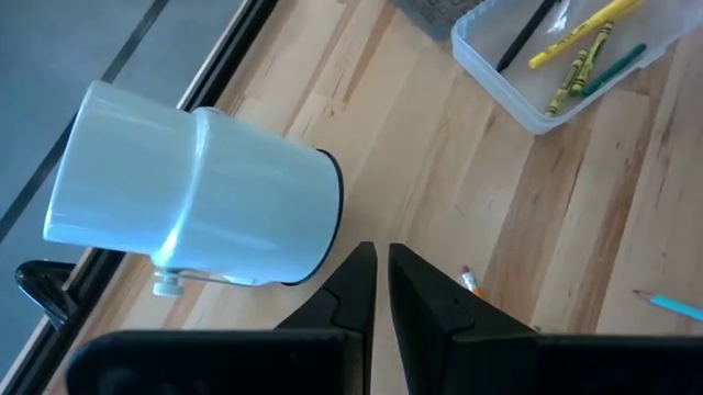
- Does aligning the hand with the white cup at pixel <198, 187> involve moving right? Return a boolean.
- false
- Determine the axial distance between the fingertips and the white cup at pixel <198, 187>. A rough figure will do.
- roughly 0.09 meters
